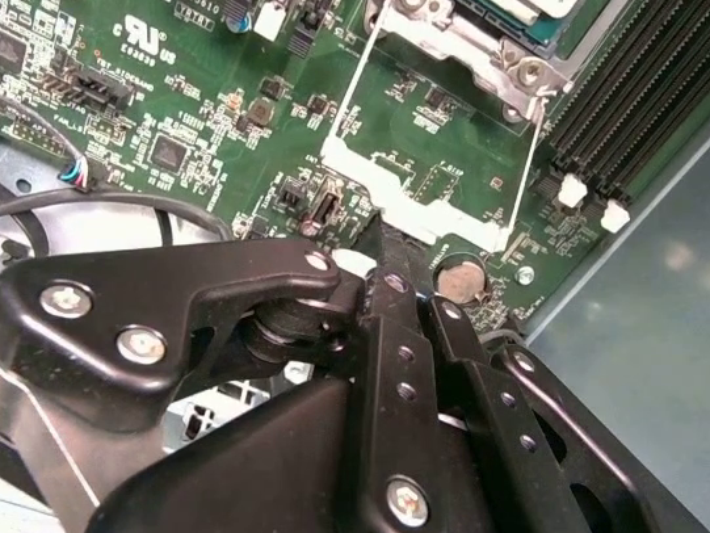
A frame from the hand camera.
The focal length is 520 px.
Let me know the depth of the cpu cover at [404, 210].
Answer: 19.8 cm
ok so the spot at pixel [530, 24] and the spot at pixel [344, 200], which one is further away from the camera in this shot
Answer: the spot at pixel [344, 200]
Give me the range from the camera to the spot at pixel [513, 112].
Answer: 18.3 cm
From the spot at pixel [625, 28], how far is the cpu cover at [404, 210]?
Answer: 9.4 cm
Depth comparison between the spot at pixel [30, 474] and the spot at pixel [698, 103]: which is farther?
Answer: the spot at pixel [698, 103]
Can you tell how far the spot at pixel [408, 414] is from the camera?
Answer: 7.7 cm
